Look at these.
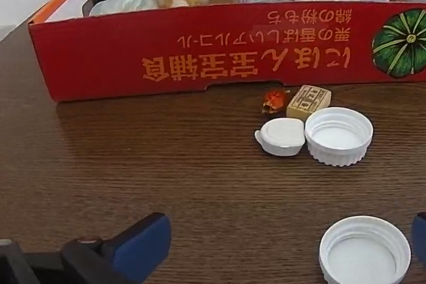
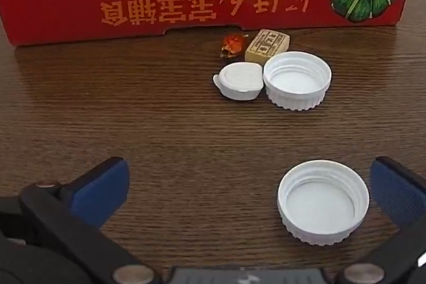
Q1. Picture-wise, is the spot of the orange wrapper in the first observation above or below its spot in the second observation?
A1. below

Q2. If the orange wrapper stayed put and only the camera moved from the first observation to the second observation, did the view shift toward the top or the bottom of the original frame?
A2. the bottom

